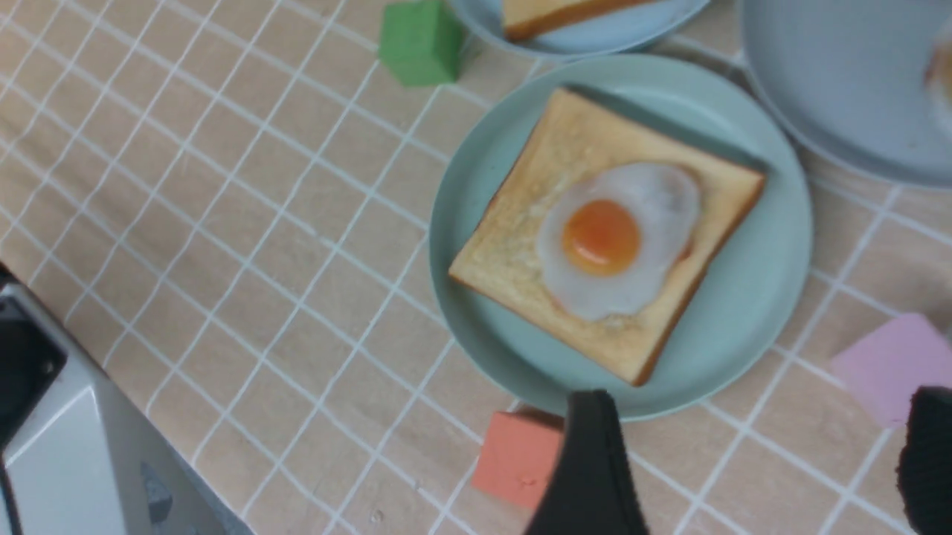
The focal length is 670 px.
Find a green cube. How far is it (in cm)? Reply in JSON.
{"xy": [421, 32], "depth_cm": 36.8}
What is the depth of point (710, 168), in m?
0.29
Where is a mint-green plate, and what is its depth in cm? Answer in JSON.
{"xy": [659, 90], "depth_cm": 34.8}
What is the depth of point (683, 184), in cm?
29.8
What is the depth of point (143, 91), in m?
0.48
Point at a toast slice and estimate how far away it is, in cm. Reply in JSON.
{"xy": [583, 142], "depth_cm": 32.8}
